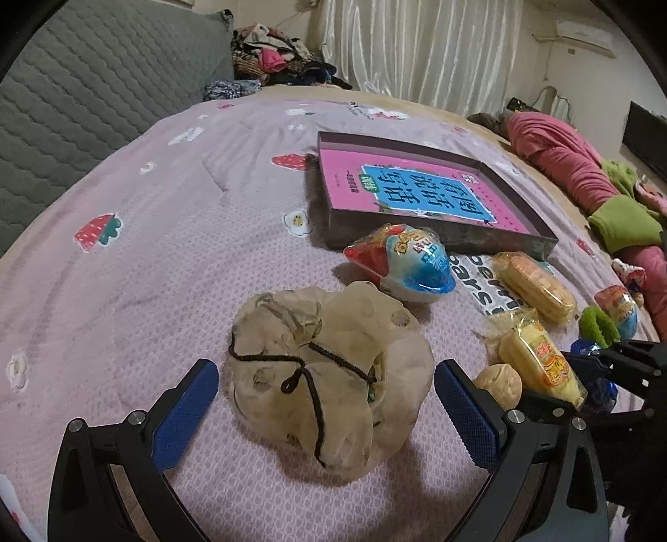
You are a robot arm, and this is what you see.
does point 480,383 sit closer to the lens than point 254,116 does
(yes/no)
Yes
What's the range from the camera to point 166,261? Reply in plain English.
From the look of it, point 166,261 is 0.167 meters from the camera.
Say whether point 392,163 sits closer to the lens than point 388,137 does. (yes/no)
Yes
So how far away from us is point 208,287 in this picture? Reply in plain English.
In camera coordinates, point 208,287 has a depth of 0.157 meters.
